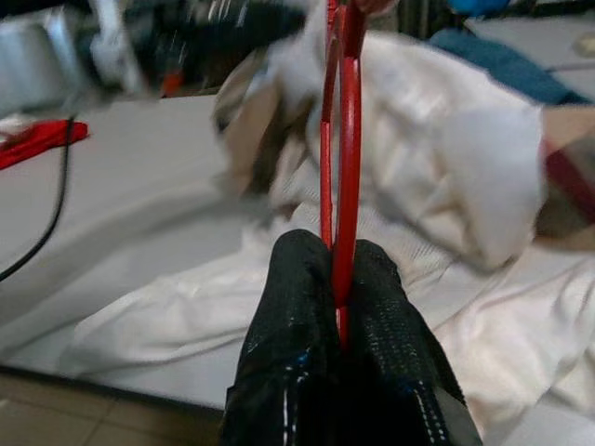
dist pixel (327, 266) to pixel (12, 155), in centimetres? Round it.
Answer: 73 cm
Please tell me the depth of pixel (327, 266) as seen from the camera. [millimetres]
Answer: 76 mm
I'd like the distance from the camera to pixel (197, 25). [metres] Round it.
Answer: 0.23 m
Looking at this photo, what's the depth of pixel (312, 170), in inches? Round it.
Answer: 12 in
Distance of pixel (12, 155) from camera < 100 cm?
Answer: yep
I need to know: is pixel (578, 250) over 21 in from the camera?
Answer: nope
